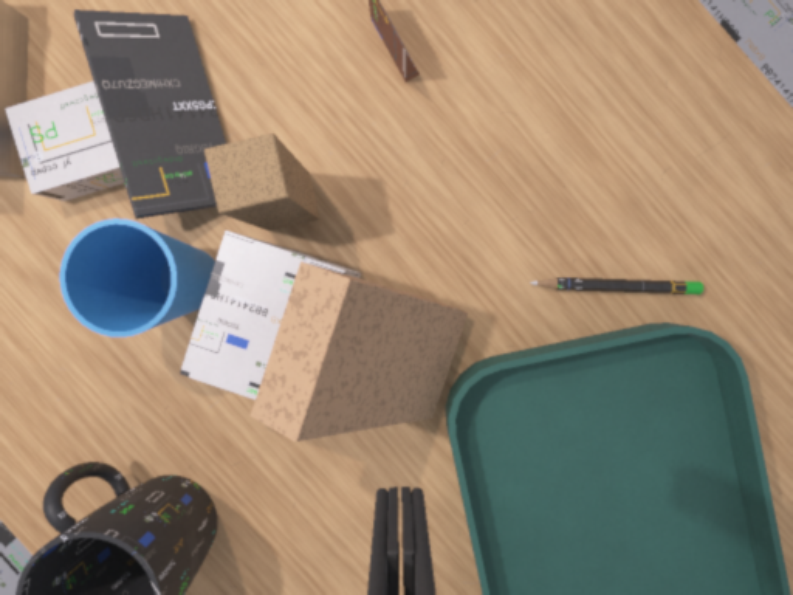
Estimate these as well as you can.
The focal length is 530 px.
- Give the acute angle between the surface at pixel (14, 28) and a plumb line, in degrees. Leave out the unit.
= 0
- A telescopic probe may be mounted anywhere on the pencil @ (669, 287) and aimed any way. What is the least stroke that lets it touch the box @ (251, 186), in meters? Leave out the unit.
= 0.16
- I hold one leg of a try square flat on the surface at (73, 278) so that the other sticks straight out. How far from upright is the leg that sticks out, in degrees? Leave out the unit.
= 83
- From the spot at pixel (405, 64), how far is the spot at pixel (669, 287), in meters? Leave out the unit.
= 0.24
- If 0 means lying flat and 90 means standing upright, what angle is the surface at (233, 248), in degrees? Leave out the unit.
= 0
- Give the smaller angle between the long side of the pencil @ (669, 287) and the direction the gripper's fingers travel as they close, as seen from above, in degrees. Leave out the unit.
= 3
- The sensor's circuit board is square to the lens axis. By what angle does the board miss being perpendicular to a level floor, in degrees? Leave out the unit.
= 88
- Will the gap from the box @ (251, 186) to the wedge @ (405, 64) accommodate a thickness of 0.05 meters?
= Yes
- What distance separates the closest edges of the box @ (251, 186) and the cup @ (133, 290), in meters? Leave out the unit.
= 0.04
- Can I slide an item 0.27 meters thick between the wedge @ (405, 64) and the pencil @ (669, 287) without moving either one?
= No
